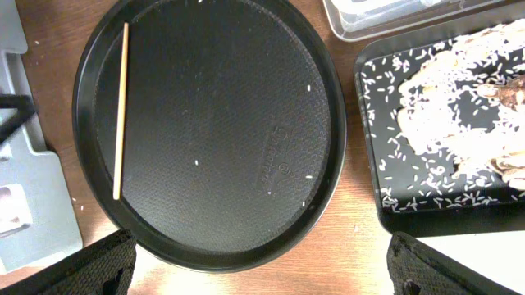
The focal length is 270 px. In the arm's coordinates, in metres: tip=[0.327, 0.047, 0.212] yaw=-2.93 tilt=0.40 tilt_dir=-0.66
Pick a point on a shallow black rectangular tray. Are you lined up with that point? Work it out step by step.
Shallow black rectangular tray: pixel (431, 221)
Going straight down, the gripper lands at: (311, 155)
Gap right in the image ≈ 0.120 m
Gap up in the image ≈ -0.061 m
Image right, in the arm's axes = (cos(yaw), sin(yaw)) = (cos(-2.93), sin(-2.93)) = (-0.978, -0.210)
Image up, in the arm's axes = (-sin(yaw), cos(yaw)) = (0.210, -0.978)
Move = gap right * image right + gap up * image up = 0.120 * (-0.978, -0.210) + (-0.061) * (0.210, -0.978) = (-0.130, 0.034) m
Goal = tip + move = (0.327, 0.047) + (-0.130, 0.034) = (0.197, 0.081) m
Length of the move = sqrt((-0.130)^2 + 0.034^2) = 0.134 m
Lined up (within 0.02 m)? 0.134 >= 0.02, so no
